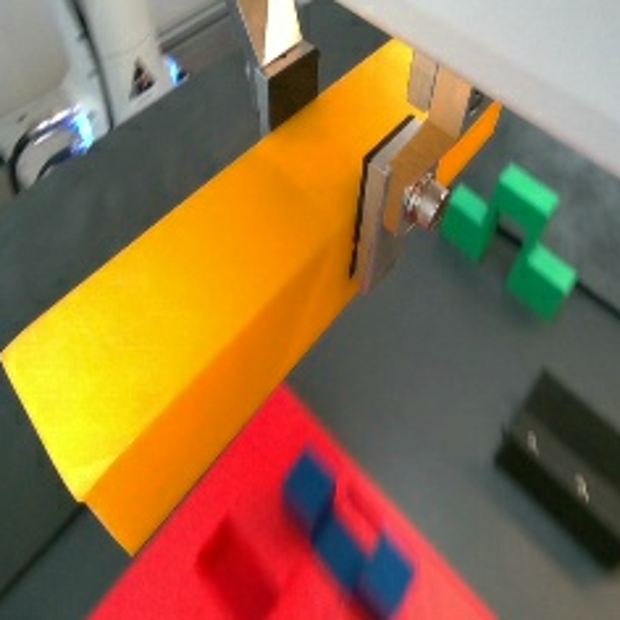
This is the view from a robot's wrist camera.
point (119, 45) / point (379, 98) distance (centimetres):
44.3
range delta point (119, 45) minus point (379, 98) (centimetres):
31.9
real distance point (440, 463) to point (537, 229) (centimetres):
22.3
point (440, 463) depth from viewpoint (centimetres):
42.0
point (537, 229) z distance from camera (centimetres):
45.8
